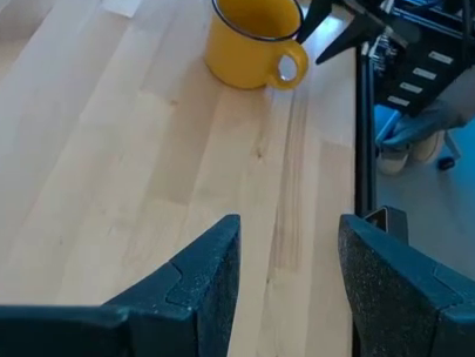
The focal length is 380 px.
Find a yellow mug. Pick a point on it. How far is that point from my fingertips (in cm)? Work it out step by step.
Where the fingertips would meet: pixel (288, 228), depth ≈ 11.0 cm
Yellow mug: pixel (256, 21), depth ≈ 50.8 cm
Ahead = object depth - fingertip depth = 50.8 - 11.0 = 39.8 cm
Right of the fingertips ≈ -0.6 cm
Down from the fingertips ≈ -20.7 cm
Total distance = √(ahead² + right² + down²) = √(39.8² + (-0.6)² + (-20.7)²) = 44.9 cm
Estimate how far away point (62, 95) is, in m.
0.429
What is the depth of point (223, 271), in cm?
7.6
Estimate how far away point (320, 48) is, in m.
0.584
